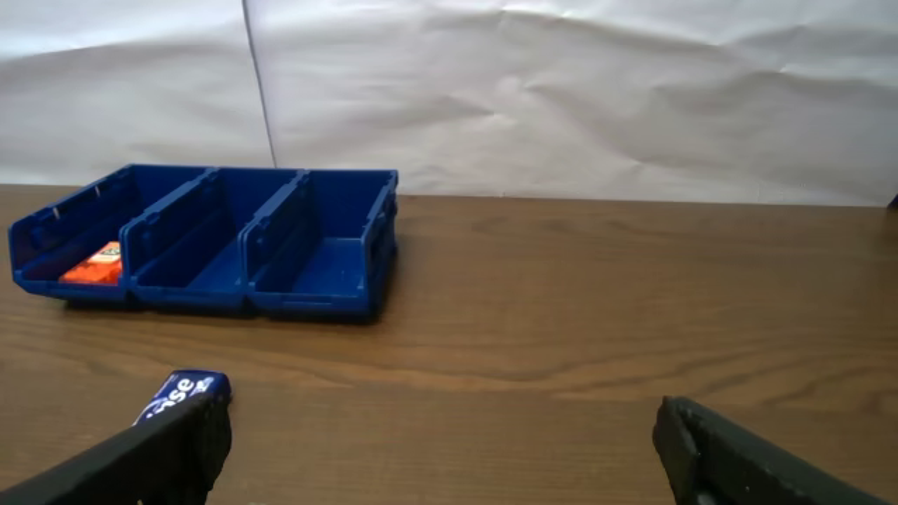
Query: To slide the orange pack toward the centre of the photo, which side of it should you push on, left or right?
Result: Left
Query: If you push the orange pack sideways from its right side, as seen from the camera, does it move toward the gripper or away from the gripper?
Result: Away from the gripper
